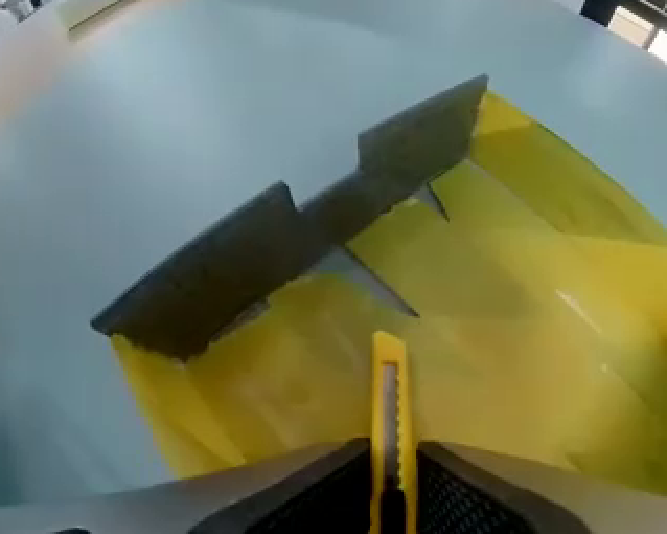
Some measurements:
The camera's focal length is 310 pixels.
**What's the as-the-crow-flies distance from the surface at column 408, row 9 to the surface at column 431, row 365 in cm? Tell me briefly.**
It comes to 40.7cm.

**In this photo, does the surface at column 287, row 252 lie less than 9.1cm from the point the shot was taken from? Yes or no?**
no

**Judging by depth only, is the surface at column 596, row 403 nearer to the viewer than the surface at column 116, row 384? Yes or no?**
yes

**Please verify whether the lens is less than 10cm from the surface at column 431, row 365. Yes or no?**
no

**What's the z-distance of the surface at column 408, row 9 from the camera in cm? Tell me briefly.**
I'd say 31.8cm.

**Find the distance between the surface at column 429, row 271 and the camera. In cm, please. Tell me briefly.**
Estimated at 14.3cm.

